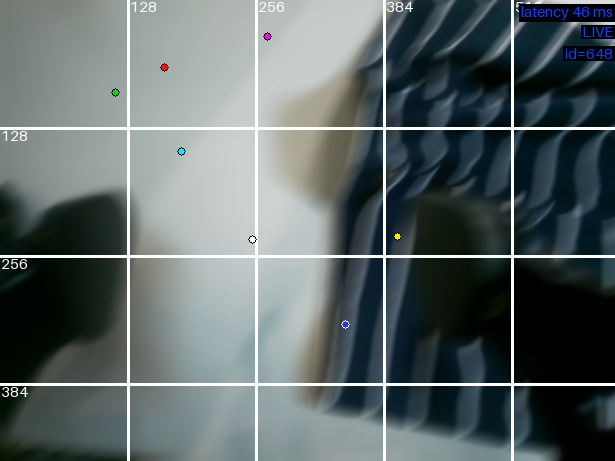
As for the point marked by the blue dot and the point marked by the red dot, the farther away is the point marked by the red dot.
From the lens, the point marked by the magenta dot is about 265mm away.
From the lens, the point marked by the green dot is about 262mm away.
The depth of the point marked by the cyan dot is 249mm.
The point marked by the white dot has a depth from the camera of 233mm.
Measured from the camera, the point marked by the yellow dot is 222mm away.
